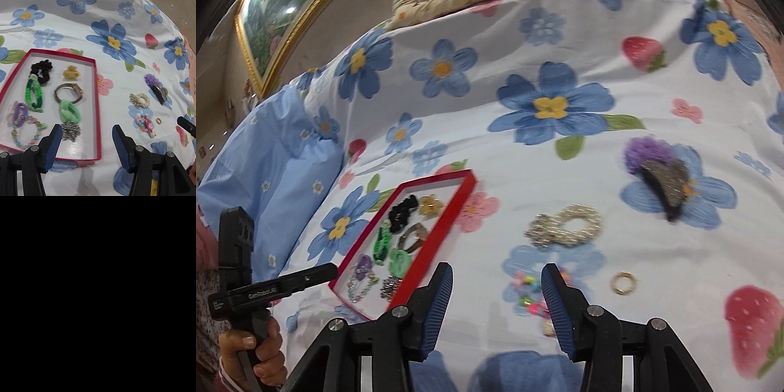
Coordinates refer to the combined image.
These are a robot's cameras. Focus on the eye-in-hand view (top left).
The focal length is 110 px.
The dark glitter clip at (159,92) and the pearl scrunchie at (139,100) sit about 14 cm from each other.
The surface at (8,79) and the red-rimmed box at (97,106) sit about 21 cm from each other.
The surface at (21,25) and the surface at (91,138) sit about 47 cm from each other.
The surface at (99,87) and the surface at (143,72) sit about 28 cm from each other.
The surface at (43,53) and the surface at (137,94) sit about 34 cm from each other.
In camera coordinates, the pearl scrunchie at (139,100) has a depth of 35 cm.
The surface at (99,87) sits 32 cm from the camera.
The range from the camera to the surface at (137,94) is 36 cm.
